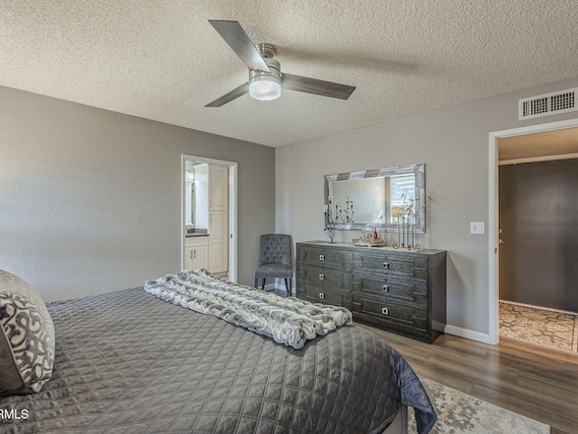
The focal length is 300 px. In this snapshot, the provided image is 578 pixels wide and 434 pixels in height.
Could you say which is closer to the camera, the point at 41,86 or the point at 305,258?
the point at 41,86

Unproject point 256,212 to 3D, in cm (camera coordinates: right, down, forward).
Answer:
(-55, -6, 502)

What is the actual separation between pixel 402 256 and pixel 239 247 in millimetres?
2497

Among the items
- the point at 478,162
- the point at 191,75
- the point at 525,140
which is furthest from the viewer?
the point at 525,140

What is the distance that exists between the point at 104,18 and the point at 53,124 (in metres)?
1.82

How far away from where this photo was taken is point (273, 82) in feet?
6.82

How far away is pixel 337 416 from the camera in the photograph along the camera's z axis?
1.22m

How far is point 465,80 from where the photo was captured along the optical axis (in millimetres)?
2739

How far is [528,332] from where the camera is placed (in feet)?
11.2

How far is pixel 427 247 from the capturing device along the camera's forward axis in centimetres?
360

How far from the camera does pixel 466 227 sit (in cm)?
331

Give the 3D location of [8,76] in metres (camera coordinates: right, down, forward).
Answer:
(-2.47, -1.23, 2.58)

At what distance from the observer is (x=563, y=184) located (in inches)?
167

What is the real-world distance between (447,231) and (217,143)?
3280 mm

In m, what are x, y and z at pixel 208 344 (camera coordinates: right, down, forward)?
(-0.38, 0.61, 1.43)

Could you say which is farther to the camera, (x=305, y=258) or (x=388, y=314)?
(x=305, y=258)

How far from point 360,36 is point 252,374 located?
213cm

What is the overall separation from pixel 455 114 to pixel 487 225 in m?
1.24

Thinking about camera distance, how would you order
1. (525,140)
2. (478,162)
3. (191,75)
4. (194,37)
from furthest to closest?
(525,140) → (478,162) → (191,75) → (194,37)

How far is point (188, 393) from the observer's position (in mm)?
1036

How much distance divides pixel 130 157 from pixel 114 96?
2.62 ft

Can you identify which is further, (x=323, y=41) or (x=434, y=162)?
(x=434, y=162)

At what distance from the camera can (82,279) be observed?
3.25 metres
